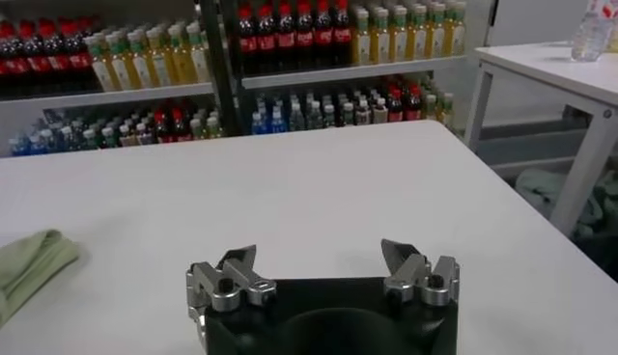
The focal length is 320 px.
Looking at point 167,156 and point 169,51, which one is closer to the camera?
point 167,156

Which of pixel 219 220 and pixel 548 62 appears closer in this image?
pixel 219 220

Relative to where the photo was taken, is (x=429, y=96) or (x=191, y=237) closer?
(x=191, y=237)

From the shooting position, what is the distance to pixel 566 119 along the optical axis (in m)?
2.109

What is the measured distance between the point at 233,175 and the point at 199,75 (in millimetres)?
898

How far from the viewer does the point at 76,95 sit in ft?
3.919

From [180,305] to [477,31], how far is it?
4.379 feet

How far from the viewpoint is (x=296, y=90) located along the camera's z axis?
1.483m

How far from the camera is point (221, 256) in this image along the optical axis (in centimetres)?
34.5

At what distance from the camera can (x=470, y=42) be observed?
122.2cm

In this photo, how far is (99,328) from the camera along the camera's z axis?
0.279m

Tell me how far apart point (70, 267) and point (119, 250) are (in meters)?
0.048

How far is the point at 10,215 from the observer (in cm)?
43.1

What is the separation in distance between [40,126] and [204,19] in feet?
3.157

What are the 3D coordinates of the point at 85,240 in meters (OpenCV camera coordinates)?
(-0.270, 0.071, 0.378)

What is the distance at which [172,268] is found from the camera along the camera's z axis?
1.093 ft

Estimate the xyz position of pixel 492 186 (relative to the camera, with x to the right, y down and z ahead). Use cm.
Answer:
(23.9, 0.7, 42.1)
